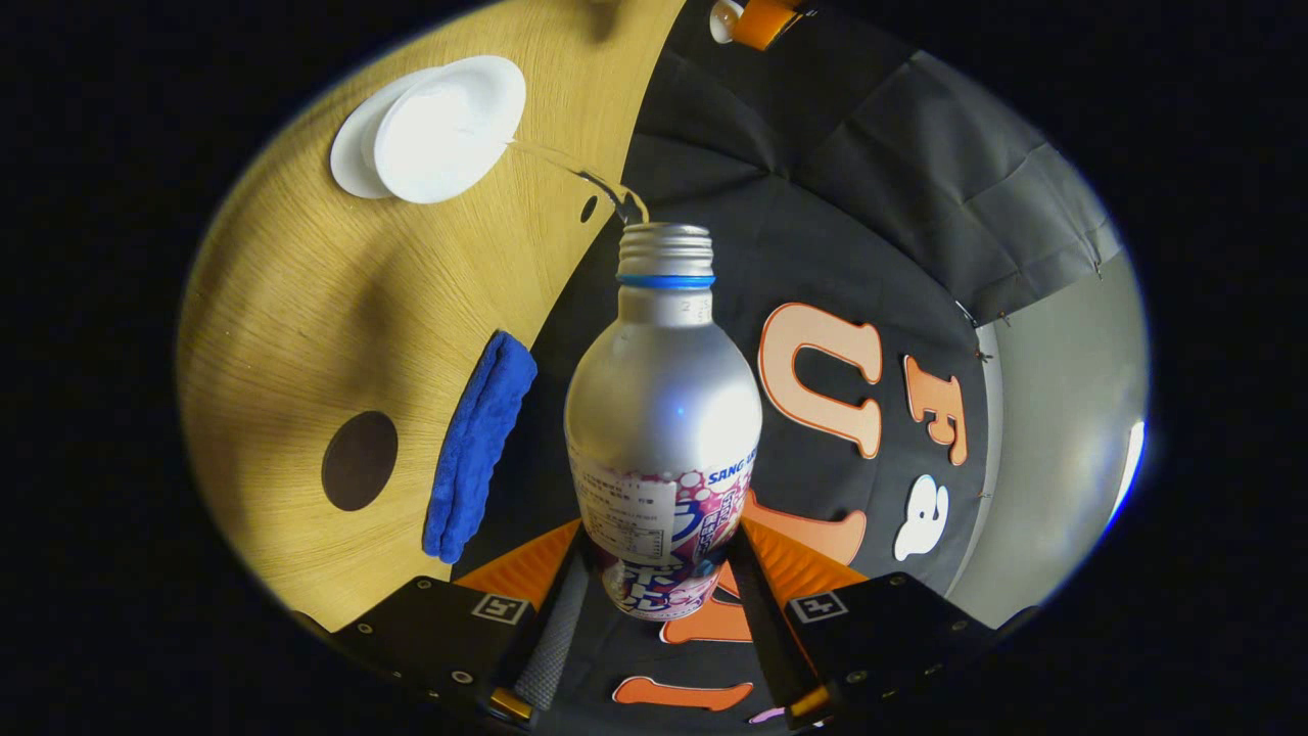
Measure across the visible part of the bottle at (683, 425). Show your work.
Physical span ≈ 5.4 cm
Endpoints: (565, 399), (758, 442)
Span in the image = √((758 - 565)² + (442 - 399)²) = 198 px
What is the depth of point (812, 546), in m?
0.427
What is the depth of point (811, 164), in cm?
52.0
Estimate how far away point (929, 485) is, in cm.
54.7
